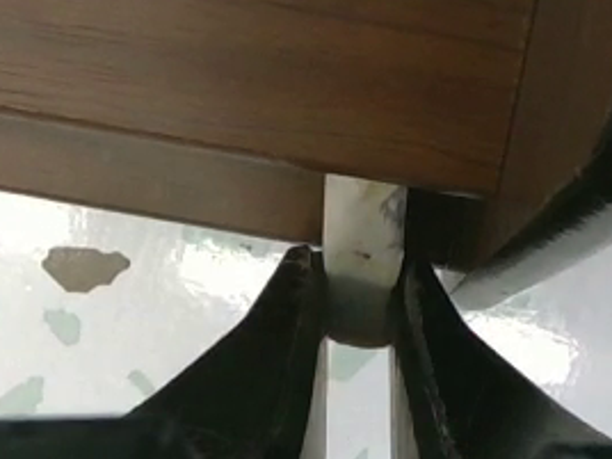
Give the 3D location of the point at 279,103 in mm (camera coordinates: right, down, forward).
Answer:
(-3, -14, 102)

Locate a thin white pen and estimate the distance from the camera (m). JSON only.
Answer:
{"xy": [364, 231], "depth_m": 0.128}

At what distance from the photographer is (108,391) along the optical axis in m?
0.216

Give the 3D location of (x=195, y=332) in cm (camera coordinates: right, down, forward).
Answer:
(-2.5, 2.3, 21.0)

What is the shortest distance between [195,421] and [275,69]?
40 millimetres

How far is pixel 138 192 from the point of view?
156 millimetres

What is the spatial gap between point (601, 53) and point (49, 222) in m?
0.166

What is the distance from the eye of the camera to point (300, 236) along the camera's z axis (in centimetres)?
15.4

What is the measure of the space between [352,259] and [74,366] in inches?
4.26

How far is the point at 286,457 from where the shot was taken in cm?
7.9

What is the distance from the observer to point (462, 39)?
96mm

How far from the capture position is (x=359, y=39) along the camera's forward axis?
98 mm

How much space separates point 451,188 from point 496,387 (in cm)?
2.4

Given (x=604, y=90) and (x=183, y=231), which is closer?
(x=604, y=90)

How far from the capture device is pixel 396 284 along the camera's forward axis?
130 mm

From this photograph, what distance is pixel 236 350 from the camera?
101 mm

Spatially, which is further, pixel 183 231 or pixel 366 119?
pixel 183 231

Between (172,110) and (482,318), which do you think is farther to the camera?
(482,318)
